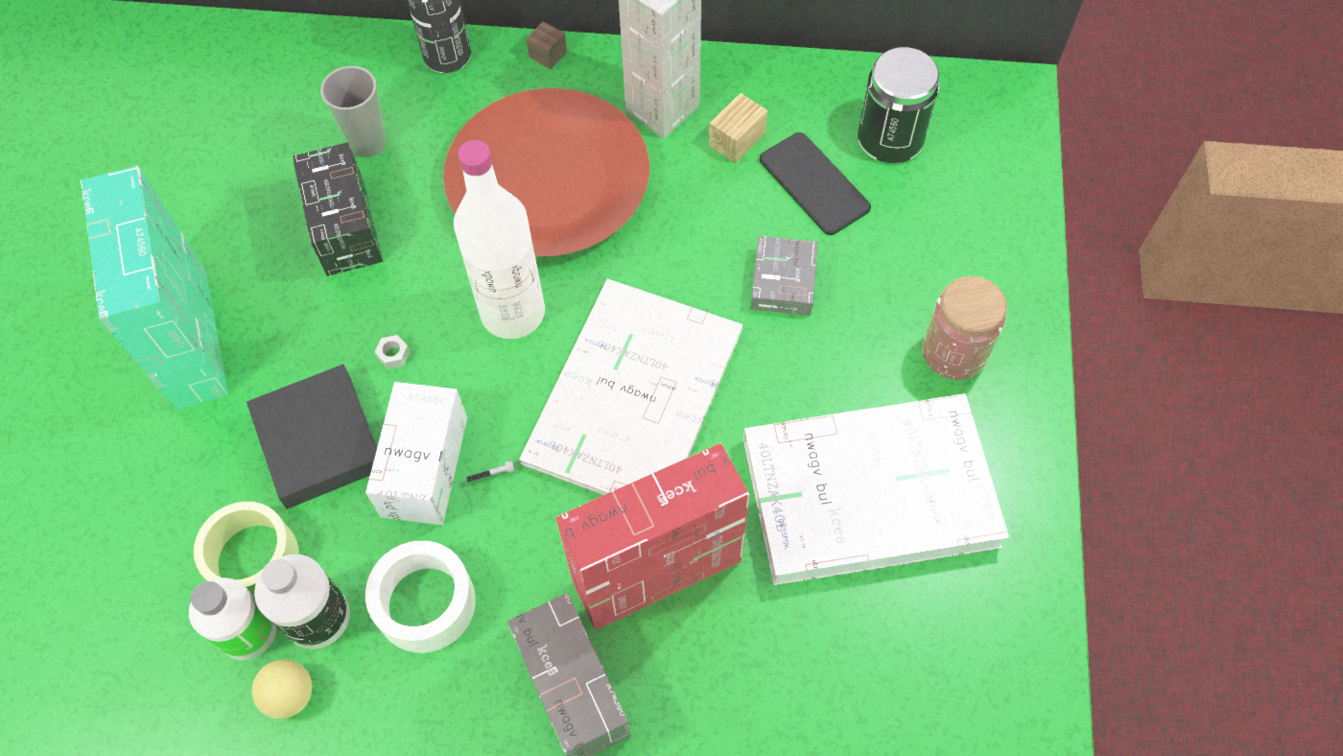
Along the viewing direction, how far away is the bottle seen at 230,619?
=> 120 cm
Quick one: depth of the box seen at 314,436?
=> 136 cm
So how far away from us is the plate seen at 558,164 in this picture?
=> 155 cm
